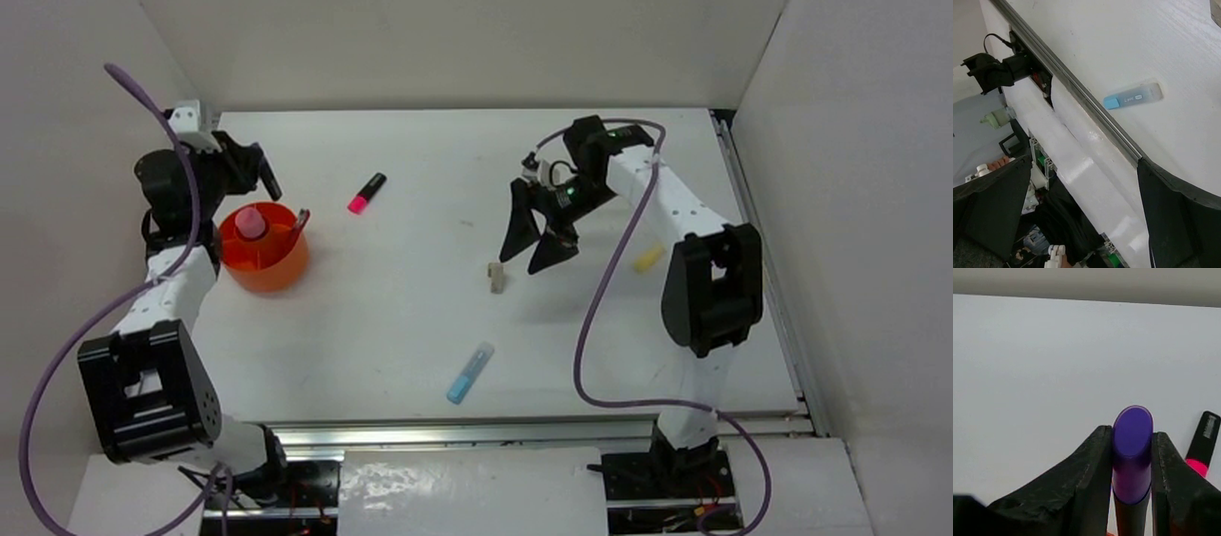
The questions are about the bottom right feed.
the purple marker near (x=1131, y=438) distance to camera: 13.6 cm
the surface at (x=1144, y=301) z distance from camera: 54.6 cm
nearer to lens (the surface at (x=1152, y=446) / the surface at (x=1204, y=376)): The surface at (x=1152, y=446)
